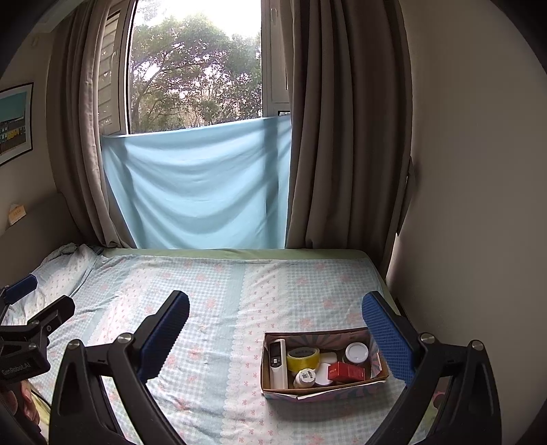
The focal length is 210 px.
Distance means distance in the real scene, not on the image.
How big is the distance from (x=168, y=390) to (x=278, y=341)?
0.37 meters

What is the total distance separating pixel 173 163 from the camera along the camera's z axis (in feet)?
3.41

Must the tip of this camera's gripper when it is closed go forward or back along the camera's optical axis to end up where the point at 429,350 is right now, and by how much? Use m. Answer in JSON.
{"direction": "back", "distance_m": 0.072}

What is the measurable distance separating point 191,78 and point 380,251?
4.523 feet

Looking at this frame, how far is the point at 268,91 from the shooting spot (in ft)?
2.86

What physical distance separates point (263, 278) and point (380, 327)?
78.3 cm

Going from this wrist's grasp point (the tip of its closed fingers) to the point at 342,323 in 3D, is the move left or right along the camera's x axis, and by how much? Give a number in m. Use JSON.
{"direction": "right", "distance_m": 0.231}

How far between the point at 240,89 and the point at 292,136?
430 millimetres

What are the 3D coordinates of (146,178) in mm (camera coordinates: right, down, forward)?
(-781, -338, 1073)

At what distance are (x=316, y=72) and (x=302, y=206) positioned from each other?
0.61 m

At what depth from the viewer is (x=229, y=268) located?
908mm

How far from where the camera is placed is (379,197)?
2.912ft

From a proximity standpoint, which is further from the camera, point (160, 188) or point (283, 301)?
point (160, 188)

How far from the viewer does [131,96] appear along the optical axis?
0.84 meters

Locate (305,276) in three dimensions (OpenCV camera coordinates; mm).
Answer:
(128, 173, 858)

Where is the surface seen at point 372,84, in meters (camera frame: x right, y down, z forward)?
(0.422, -0.643, 0.651)

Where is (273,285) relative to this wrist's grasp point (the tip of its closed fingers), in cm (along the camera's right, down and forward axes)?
(-0.4, 16.7, 69.4)

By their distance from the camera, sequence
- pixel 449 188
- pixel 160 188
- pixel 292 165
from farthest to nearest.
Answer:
pixel 160 188 → pixel 292 165 → pixel 449 188

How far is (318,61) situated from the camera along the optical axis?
1.999 feet

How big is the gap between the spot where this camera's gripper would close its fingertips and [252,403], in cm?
51.3

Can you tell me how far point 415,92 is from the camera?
59.1cm

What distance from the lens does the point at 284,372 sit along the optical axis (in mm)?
456

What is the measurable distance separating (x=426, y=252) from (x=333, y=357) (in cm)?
56.7

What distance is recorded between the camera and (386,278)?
41.66 inches

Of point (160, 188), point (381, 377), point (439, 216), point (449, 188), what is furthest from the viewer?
point (160, 188)

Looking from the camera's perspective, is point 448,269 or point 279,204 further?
point 279,204

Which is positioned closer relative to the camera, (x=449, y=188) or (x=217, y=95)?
(x=449, y=188)
